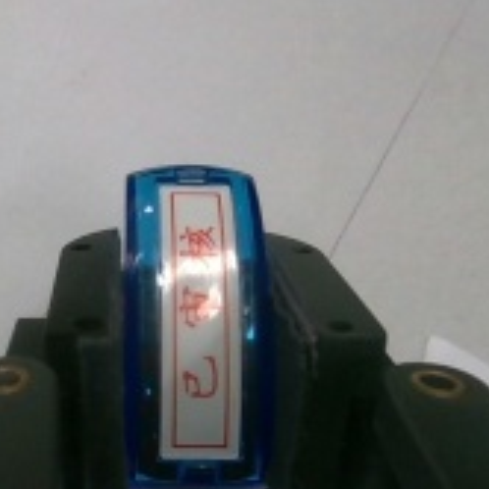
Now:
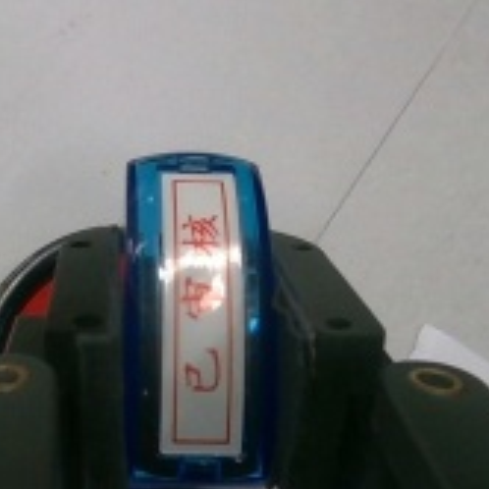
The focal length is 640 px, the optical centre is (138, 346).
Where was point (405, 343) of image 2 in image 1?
[414, 353]
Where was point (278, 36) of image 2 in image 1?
[274, 77]
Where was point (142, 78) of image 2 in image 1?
[153, 120]
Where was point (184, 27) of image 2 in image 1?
[187, 72]
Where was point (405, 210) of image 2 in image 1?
[403, 232]
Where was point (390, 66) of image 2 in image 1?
[378, 100]
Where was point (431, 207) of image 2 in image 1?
[427, 228]
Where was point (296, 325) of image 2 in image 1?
on the gripper
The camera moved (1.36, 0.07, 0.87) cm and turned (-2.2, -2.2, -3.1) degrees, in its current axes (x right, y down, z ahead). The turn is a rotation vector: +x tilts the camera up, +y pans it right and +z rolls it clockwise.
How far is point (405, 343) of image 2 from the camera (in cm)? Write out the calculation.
In image 1: (414, 353)
Lens distortion: small
With the camera's turn undone = (414, 353) rotated by (2.2, 2.2, 3.1) degrees = (443, 344)
Parallax in x = 443 - 405 = 38 px
Pixels from centre = 443 - 138 = 305 px
Depth = (focal length * move right - pixels from centre * move ahead) / parallax = (640 * 1.36 - 305 * 0.87) / 38 = (870.4 - 265.35) / 38 = 605.05 / 38 = 15.9 cm
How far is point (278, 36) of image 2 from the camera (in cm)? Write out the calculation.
In image 1: (274, 77)
Lens distortion: small
With the camera's turn undone = (274, 77) rotated by (2.2, 2.2, 3.1) degrees = (318, 54)
Parallax in x = 318 - 278 = 40 px
Pixels from centre = 318 - 138 = 180 px
Depth = (focal length * move right - pixels from centre * move ahead) / parallax = (640 * 1.36 - 180 * 0.87) / 40 = (870.4 - 156.6) / 40 = 713.8 / 40 = 17.8 cm
